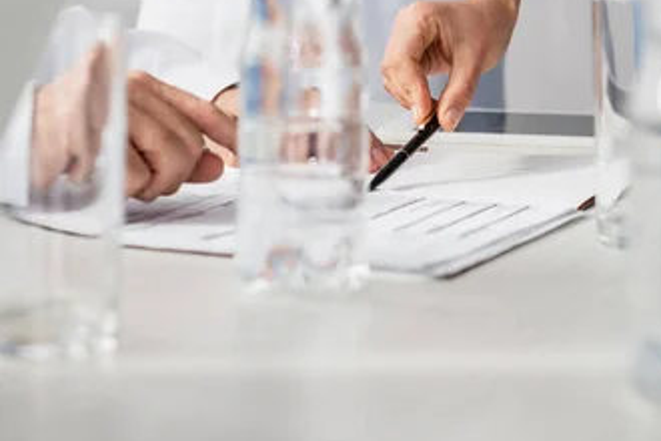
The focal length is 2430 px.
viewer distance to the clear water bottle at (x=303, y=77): 1.19 m
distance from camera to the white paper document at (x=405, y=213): 1.33 m
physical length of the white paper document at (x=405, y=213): 0.25 m
